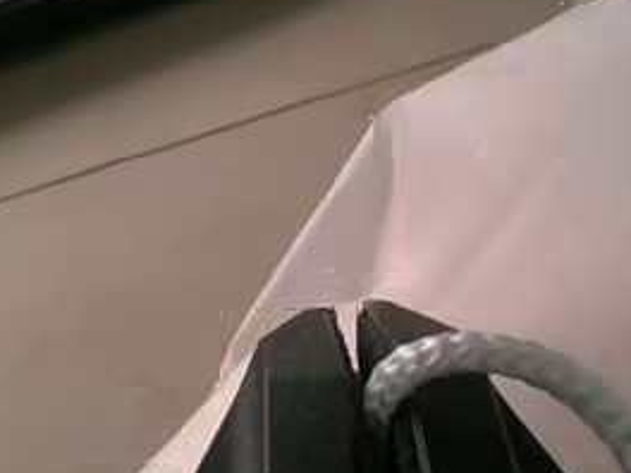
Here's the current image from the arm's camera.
[request] I'd like to know the distance between point (146,108) and point (230,261). In inches, please. Leave out the unit.
[reply] 3.4
[request] In this picture, how far from the camera is point (149,352) (inches)? Leave out the unit.
[reply] 7.5
[request] Please tell me the depth of point (146,108) as seen from the camera. In inches, please. Leave out the unit.
[reply] 11.1
[request] Given 2 inches, is point (240,404) nearer the camera than that?
[reply] No.
[request] How far off is point (350,385) from whoever took this picture (inches)? Leave out the unit.
[reply] 3.0
[request] At what distance from the camera does point (230,261) appear (inches)? Leave out the unit.
[reply] 8.4
[request] What distance is there between point (240,404) and point (302,333) (inches)? Leave out the unit.
[reply] 0.4
[request] Judging from the image, how far is point (149,352) from point (350,385) (inches)? Leave out the unit.
[reply] 4.8
